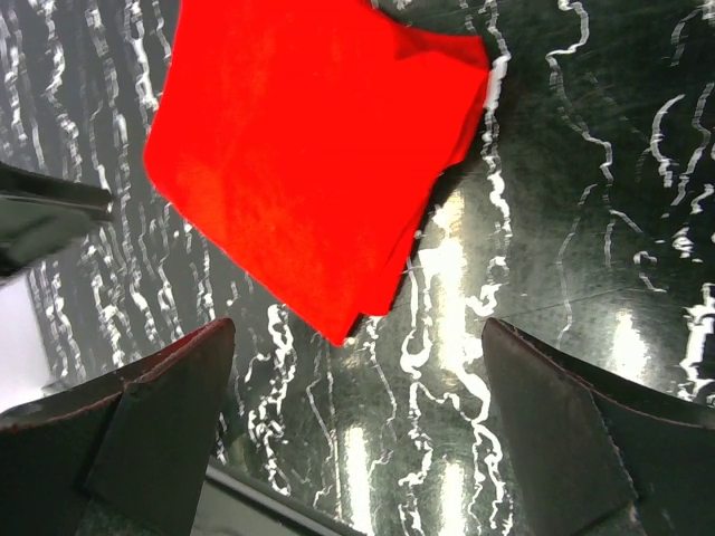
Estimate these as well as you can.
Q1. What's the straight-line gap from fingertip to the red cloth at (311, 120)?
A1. 16.9 cm

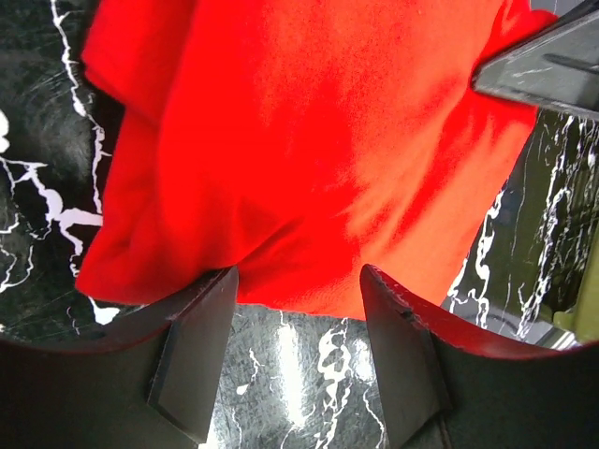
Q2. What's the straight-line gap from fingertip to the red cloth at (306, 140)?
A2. 5.4 cm

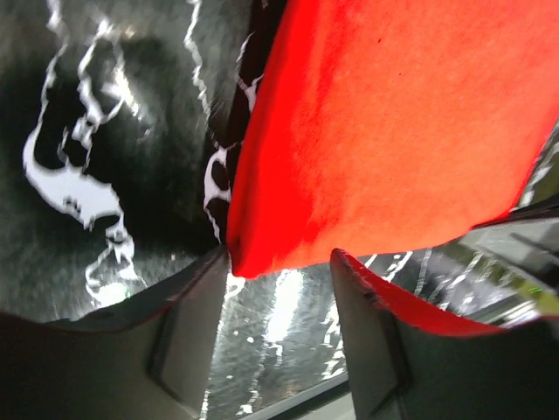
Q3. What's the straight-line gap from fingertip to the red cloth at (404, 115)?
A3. 8.5 cm

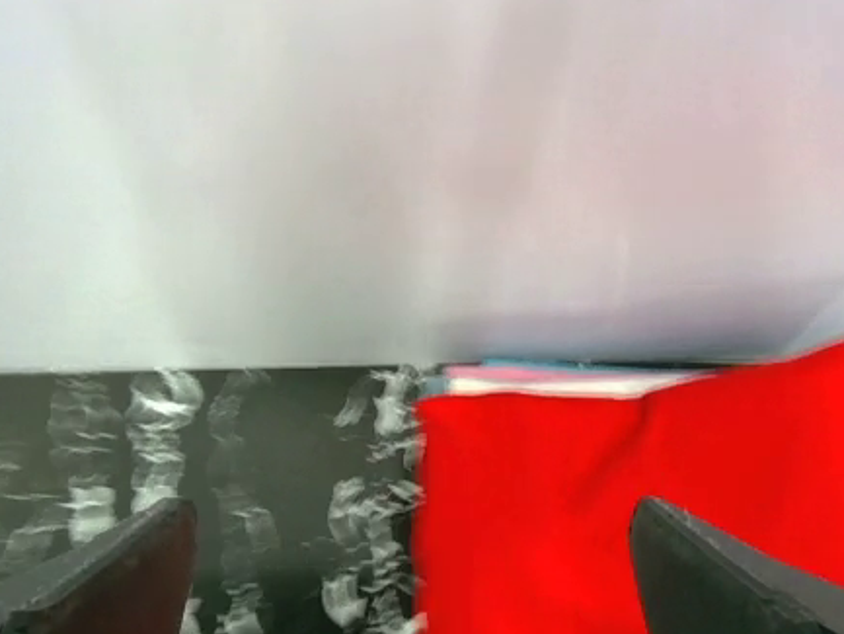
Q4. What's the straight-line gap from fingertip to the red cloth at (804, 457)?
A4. 24.6 cm

